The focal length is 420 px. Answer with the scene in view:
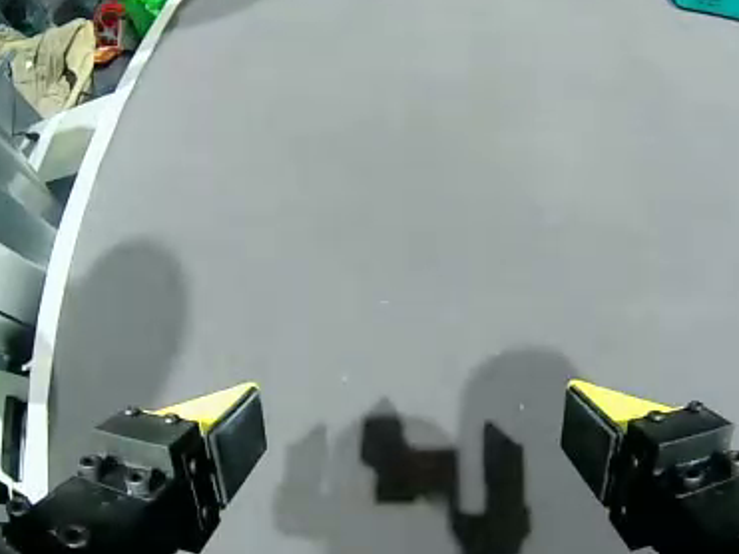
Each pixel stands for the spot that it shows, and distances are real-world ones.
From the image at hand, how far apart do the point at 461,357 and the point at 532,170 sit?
134mm

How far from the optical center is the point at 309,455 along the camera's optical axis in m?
0.22

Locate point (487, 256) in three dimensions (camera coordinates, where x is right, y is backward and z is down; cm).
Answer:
(7.0, -24.6, -1.2)

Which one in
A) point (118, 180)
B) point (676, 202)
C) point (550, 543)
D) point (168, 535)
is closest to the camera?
point (168, 535)

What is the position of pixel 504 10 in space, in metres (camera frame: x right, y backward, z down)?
(0.124, -0.329, -0.252)

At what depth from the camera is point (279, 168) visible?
298mm

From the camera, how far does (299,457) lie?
22.3 centimetres

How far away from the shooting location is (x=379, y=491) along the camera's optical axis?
0.21 meters

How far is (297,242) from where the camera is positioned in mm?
273

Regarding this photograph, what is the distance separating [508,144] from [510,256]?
8.6 cm

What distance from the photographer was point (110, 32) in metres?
1.55

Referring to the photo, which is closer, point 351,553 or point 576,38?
point 351,553

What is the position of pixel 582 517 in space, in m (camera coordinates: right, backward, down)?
(0.111, -0.182, 0.135)

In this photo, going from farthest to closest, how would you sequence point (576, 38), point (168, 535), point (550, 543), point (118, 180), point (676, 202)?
point (118, 180) > point (576, 38) > point (676, 202) > point (550, 543) > point (168, 535)

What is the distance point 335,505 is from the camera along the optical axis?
210 mm

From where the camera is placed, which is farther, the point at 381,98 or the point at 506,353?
the point at 381,98

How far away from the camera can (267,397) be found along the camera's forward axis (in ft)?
0.78

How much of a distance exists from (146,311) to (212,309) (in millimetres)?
59

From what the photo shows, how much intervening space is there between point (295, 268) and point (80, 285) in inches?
8.00

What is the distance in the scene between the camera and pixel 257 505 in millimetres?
216

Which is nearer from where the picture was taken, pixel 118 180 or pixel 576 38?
pixel 576 38

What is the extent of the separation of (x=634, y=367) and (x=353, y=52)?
328 millimetres

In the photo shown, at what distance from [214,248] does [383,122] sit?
0.500 ft
